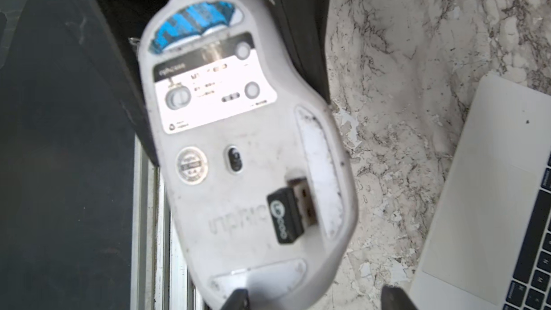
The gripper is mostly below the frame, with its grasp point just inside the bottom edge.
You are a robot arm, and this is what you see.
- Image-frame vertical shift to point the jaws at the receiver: up
